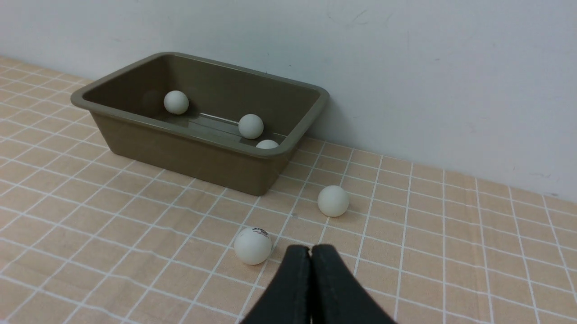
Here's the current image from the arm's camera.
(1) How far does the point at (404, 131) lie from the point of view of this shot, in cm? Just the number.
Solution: 64.2
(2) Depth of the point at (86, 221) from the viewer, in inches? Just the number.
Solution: 18.8
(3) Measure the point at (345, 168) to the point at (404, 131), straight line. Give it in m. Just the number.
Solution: 0.110
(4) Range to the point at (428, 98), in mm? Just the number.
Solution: 600
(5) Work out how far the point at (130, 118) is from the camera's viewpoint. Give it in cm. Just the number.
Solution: 50.5
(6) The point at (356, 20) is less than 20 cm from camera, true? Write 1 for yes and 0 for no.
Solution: 0
